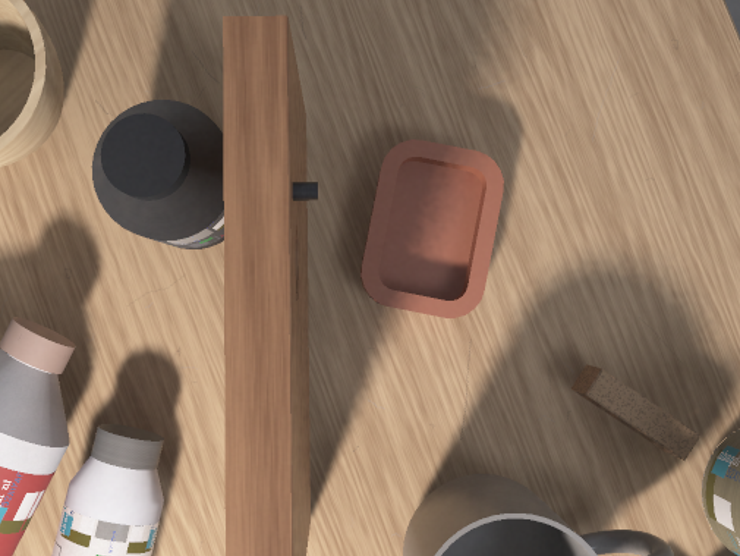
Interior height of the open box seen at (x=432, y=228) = 1.5 centimetres
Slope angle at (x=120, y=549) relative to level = 30 degrees
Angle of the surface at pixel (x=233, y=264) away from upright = 90 degrees
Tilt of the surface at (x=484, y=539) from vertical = 90 degrees
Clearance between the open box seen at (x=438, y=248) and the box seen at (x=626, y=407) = 6.0 centimetres
